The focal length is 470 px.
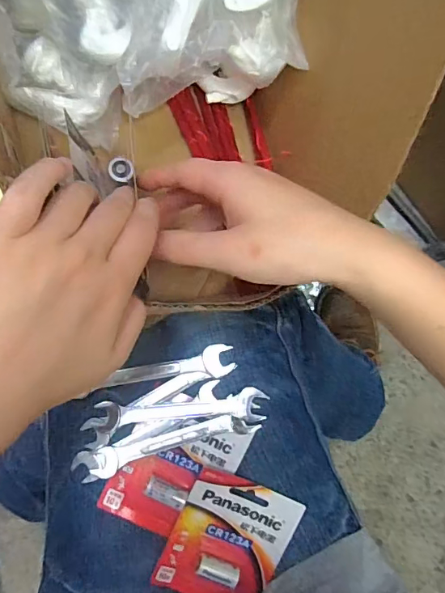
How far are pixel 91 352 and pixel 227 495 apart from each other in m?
0.217

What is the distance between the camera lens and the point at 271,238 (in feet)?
0.765

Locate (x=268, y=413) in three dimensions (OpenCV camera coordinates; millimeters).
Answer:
(38, 97, 387)

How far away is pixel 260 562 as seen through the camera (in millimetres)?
384

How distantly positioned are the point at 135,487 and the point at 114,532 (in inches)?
1.62

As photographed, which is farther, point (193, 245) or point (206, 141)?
point (206, 141)

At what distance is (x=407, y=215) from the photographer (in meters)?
0.711

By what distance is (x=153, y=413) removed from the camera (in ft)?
1.261

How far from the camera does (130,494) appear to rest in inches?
14.95

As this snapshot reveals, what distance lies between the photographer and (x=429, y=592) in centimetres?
80.5

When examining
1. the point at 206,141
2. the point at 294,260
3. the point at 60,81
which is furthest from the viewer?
the point at 206,141

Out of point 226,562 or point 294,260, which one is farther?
point 226,562

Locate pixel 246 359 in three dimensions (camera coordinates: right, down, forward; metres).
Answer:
(0.020, 0.053, 0.394)

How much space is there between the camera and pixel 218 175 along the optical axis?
0.817ft

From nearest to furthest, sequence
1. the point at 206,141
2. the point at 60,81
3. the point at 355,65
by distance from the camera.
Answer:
the point at 355,65 → the point at 60,81 → the point at 206,141

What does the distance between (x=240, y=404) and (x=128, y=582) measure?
0.173 metres

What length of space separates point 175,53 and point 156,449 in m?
0.288

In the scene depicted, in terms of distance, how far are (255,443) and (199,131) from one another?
261mm

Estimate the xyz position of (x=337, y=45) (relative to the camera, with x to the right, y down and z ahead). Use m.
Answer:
(0.074, -0.162, 0.314)

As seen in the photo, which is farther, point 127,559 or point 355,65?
point 127,559

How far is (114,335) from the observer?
232 mm

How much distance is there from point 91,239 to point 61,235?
15 mm

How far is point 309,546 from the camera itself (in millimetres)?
386
